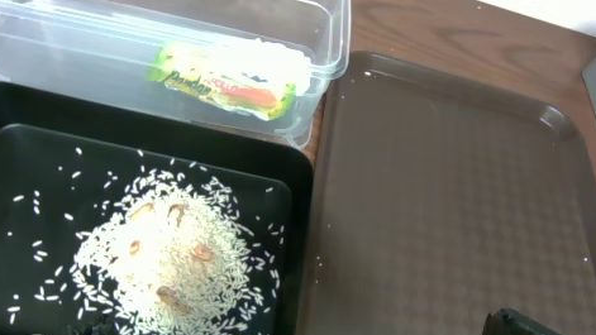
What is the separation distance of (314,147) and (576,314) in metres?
0.28

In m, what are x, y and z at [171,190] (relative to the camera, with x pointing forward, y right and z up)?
(0.338, -0.104, -0.019)

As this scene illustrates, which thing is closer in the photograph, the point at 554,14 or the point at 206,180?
the point at 206,180

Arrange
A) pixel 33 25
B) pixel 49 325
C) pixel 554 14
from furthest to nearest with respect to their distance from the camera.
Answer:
pixel 554 14, pixel 33 25, pixel 49 325

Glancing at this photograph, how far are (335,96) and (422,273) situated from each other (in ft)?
0.65

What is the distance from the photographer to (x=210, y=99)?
0.35 meters

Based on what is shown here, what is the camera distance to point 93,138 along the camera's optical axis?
34.8 centimetres

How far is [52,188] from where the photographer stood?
31.8 centimetres

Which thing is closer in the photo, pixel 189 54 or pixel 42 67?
pixel 189 54

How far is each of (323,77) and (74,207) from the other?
0.21 m

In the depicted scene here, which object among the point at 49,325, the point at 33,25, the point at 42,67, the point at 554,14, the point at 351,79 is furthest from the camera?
the point at 554,14

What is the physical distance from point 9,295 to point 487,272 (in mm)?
376

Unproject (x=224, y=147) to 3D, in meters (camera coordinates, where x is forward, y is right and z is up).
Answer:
(0.345, -0.061, 0.017)

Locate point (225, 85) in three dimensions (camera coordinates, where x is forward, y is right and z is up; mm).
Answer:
(335, -58, 66)

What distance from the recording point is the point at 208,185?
1.141ft

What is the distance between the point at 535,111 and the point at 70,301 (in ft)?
1.68

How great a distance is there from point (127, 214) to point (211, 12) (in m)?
0.22

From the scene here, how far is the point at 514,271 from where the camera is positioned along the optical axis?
0.37 metres

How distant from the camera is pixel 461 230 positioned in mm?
378

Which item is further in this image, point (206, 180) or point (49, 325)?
point (206, 180)

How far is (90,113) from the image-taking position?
0.33 m

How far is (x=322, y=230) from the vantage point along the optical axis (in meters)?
0.35

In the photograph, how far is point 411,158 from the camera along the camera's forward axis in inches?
16.20
